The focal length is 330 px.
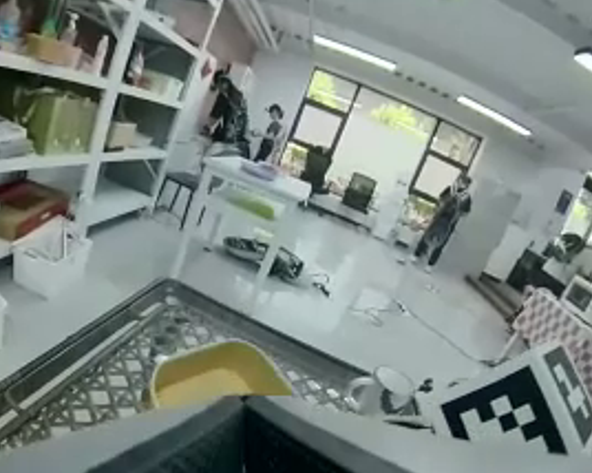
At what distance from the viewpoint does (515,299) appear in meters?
5.288

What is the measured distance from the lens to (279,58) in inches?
213.75

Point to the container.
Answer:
(206, 376)

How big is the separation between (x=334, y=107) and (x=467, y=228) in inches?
126.30

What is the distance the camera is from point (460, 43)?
351.6 centimetres

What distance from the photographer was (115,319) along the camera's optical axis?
20.36 inches

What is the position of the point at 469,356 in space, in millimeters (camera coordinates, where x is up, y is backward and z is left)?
(-1050, -2773, -1553)

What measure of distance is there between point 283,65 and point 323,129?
1.329m

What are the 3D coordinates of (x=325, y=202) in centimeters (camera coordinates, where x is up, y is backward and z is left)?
(59.8, -586.9, -52.8)

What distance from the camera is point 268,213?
1.998 m

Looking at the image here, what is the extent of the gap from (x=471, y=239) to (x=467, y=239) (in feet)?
0.284

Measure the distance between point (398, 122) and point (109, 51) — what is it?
4.677m

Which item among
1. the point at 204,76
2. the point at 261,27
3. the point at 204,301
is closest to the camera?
the point at 204,301

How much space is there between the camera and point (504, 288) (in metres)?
5.728

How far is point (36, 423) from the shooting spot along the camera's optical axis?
291mm

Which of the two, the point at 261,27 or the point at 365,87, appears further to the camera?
the point at 365,87

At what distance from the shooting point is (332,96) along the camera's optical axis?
5.468 metres

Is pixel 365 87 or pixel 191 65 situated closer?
pixel 191 65
